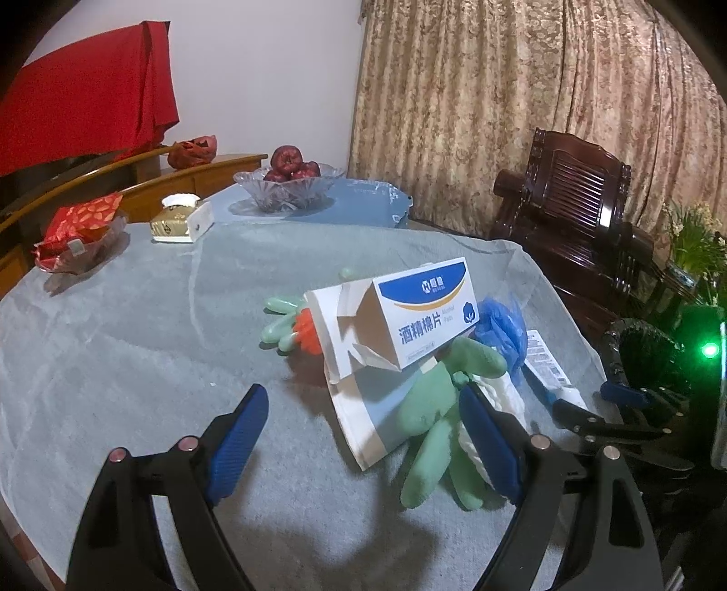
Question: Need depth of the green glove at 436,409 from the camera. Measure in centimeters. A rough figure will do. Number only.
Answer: 14

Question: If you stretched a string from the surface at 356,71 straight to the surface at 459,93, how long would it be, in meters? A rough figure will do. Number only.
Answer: 0.97

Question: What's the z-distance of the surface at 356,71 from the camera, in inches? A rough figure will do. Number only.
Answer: 71

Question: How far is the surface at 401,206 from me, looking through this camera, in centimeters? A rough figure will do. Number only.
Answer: 94

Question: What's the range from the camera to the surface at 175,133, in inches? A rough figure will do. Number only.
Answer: 41

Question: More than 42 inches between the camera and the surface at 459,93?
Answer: Yep

